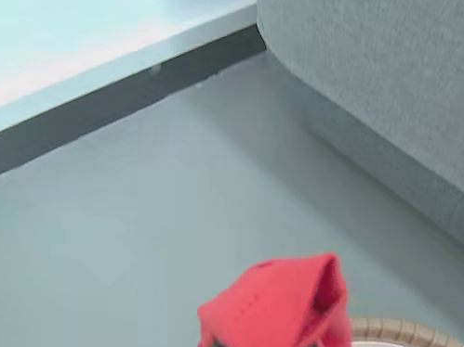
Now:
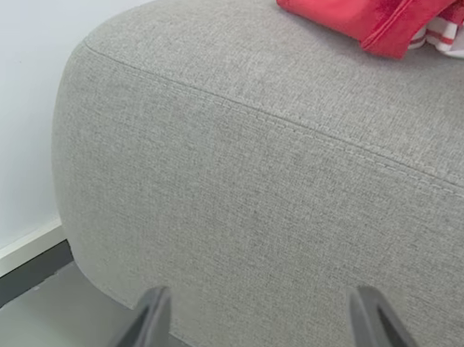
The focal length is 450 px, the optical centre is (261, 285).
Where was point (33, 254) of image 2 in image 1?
[212, 37]
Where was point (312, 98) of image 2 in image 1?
out of view
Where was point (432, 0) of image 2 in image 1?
out of view
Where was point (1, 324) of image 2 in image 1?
[165, 116]
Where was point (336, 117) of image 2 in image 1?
out of view
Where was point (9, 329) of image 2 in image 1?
[173, 123]
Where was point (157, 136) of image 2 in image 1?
out of view
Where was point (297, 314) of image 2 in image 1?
out of view
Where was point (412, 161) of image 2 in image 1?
out of view
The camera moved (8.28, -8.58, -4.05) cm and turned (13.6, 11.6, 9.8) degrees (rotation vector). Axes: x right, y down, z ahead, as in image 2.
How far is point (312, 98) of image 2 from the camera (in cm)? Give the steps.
Match in image 1: out of view, so can't triangulate
Depth: about 27.4 cm
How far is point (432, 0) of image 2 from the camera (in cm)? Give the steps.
Match in image 1: out of view, so can't triangulate
Depth: about 25.3 cm
